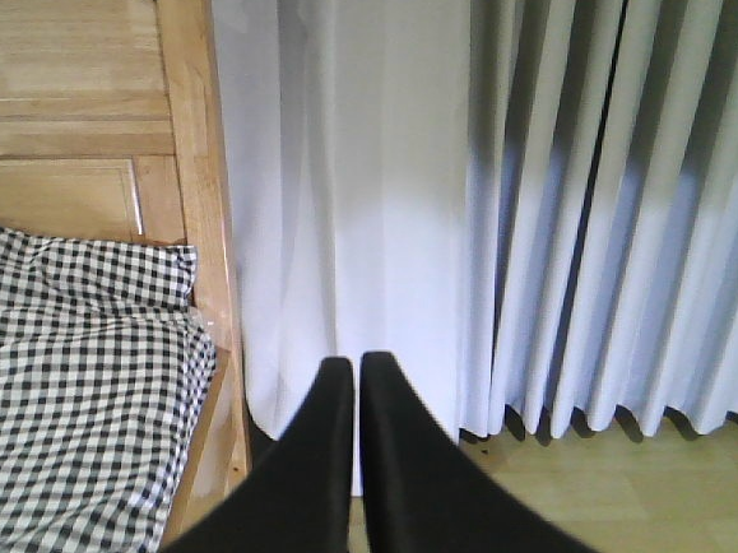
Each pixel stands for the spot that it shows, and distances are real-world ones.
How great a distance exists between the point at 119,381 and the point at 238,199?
0.39 metres

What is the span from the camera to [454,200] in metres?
1.07

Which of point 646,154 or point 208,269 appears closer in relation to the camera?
point 208,269

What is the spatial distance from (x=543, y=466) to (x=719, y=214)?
0.64m

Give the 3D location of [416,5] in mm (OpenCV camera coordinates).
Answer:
(73, -418, 960)

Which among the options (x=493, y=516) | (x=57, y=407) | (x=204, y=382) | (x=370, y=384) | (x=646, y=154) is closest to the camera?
(x=493, y=516)

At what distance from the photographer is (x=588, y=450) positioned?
1475 mm

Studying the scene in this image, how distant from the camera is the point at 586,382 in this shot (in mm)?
1452

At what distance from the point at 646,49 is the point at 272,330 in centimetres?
81.1

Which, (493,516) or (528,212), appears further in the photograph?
(528,212)

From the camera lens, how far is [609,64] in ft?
3.53

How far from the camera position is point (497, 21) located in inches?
40.86

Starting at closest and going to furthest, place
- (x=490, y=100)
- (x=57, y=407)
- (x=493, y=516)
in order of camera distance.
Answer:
(x=493, y=516)
(x=57, y=407)
(x=490, y=100)

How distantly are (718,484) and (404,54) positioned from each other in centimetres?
112.1

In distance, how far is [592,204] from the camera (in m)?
1.19

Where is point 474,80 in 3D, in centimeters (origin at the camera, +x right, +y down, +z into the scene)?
(18.1, -33.5, 107.4)

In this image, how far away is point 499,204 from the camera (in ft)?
3.96

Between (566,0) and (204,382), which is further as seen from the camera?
(566,0)

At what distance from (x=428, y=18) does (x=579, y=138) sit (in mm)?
368

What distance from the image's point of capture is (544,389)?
1431mm

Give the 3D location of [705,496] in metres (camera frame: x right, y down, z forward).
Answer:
(0.695, 0.453, 1.368)

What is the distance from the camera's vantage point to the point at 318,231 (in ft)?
3.51

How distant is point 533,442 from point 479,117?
78.0 centimetres
